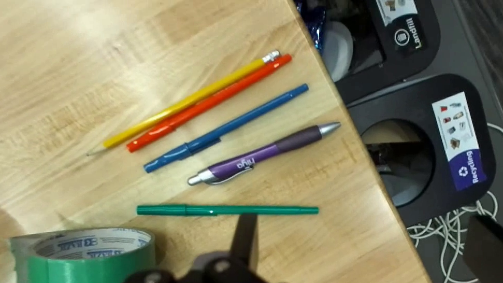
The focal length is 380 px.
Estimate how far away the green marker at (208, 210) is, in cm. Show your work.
Actual size ≈ 15.3 cm
Edge pixels: (136, 210), (318, 210)
Apparent size = 318 - 136 = 182 px
Depth = focal length · actual size / apparent size = 380 · 15.3 / 182 = 31.9 cm
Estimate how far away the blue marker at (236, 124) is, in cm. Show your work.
Actual size ≈ 15.0 cm
Edge pixels: (145, 170), (308, 89)
Apparent size = √((308 - 145)² + (170 - 89)²) = 182 px
Depth = focal length · actual size / apparent size = 380 · 15.0 / 182 = 31.3 cm
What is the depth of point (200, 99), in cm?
30.6
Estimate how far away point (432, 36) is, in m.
0.891
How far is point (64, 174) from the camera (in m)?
0.307
